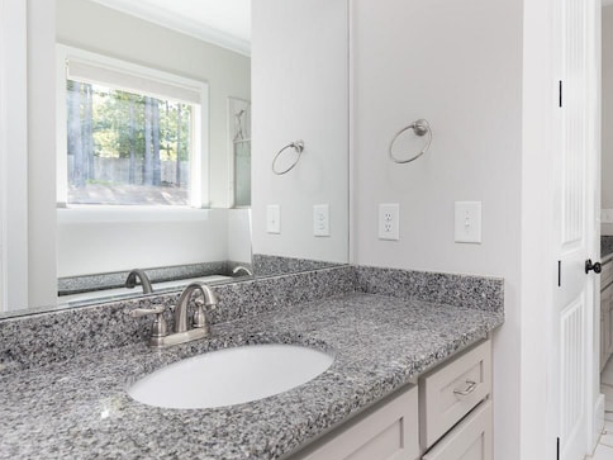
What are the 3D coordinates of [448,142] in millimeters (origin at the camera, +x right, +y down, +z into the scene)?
(460, -282, 1332)

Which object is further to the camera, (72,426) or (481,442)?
(481,442)

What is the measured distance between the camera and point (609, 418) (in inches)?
85.8

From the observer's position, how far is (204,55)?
1.19 meters

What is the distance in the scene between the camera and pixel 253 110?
135 cm

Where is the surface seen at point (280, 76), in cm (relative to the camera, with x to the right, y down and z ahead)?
(-9, -54, 147)

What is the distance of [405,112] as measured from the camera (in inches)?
56.4

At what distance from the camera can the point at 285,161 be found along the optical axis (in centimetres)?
150

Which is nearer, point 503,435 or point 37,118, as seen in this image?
point 37,118

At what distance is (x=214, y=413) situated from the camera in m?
0.64

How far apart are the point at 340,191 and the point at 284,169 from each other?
24cm

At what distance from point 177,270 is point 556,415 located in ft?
4.26

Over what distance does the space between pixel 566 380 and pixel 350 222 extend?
0.97 metres

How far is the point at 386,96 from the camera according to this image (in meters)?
1.48

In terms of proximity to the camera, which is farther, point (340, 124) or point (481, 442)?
point (340, 124)

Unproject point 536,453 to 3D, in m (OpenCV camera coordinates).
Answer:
(0.69, 0.67, 1.25)

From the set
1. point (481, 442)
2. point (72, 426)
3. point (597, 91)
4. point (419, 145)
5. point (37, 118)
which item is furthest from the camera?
point (597, 91)

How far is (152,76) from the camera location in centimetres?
106

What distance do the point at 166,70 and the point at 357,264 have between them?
0.93m

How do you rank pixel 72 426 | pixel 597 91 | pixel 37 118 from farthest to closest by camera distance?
pixel 597 91 → pixel 37 118 → pixel 72 426

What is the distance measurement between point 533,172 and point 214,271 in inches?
37.8

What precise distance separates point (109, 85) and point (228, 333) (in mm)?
653

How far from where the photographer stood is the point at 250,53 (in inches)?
52.2
